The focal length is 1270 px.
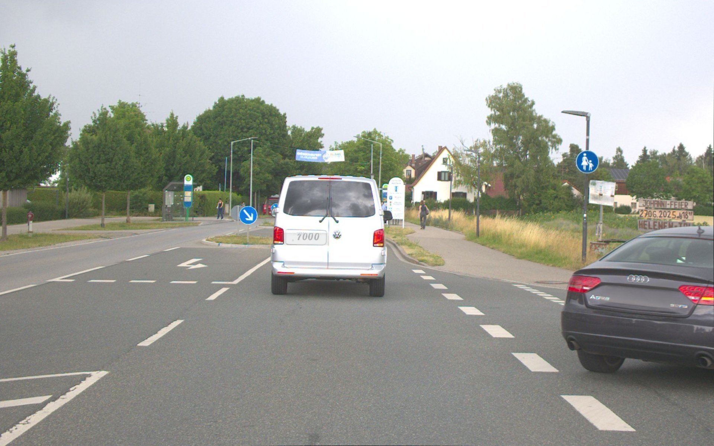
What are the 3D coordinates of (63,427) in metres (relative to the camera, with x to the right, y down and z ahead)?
(-1.92, 1.37, 8.39)

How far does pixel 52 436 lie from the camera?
8126 millimetres

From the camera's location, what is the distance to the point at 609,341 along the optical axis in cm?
1031

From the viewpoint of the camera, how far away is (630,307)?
10273 mm

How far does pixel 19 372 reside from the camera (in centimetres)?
1103

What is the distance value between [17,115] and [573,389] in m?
41.1

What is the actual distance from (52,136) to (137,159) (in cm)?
1980

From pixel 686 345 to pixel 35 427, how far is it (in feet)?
16.2

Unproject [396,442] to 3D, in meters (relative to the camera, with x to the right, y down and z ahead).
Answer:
(0.27, 1.41, 8.06)

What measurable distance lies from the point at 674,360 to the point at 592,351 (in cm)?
69

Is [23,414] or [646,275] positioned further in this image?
[646,275]

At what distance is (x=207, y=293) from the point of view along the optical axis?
20507 millimetres

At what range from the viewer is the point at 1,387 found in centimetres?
1022

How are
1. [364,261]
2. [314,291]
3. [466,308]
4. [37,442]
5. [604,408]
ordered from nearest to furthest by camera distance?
[37,442] → [604,408] → [466,308] → [364,261] → [314,291]

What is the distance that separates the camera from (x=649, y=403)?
1009 cm

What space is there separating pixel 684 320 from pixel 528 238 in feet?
129

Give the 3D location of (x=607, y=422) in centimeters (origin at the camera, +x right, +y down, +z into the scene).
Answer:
(180, 144, 907)

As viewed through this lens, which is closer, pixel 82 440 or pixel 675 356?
pixel 82 440

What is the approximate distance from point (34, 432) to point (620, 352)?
470cm

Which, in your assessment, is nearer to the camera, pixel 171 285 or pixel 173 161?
pixel 171 285

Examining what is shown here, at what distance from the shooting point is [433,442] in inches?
319

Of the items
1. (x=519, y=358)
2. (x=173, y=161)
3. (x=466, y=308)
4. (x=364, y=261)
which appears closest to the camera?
(x=519, y=358)

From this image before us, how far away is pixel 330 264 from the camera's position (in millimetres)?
19885
